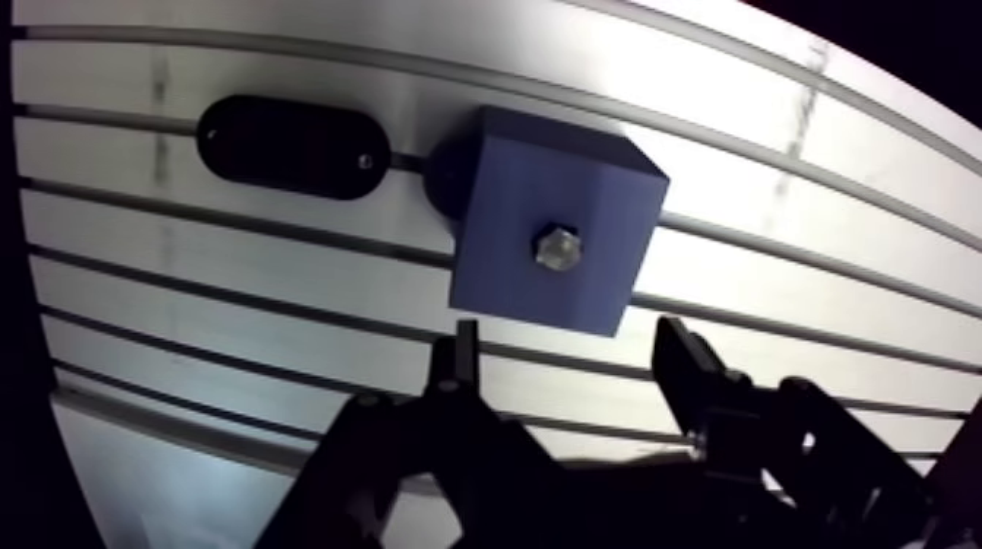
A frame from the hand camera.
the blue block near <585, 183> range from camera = 20.8 cm
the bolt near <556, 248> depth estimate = 21.7 cm
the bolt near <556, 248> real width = 1.7 cm
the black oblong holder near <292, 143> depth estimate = 25.9 cm
